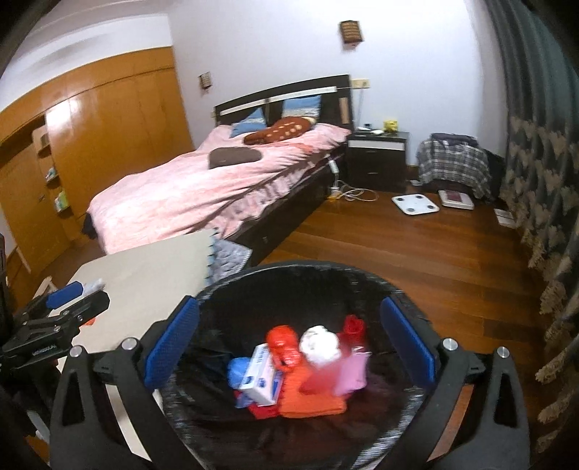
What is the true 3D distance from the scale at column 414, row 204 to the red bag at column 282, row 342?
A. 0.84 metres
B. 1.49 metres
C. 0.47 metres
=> B
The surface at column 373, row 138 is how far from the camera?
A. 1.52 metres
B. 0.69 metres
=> A
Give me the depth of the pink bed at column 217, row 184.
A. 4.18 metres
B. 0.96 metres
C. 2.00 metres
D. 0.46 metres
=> B
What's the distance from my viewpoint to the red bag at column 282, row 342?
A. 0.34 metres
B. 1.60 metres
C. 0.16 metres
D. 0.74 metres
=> A
